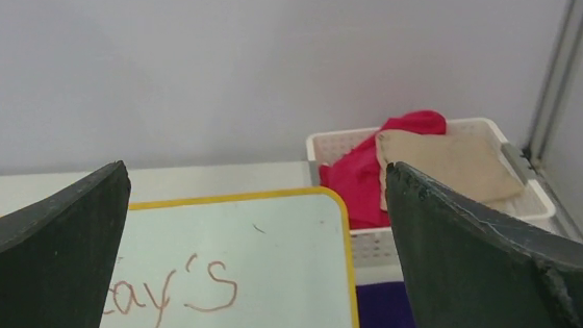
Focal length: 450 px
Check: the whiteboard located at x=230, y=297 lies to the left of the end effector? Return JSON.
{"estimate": true}
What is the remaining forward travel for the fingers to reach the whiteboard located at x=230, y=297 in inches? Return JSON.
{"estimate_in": 2.0}
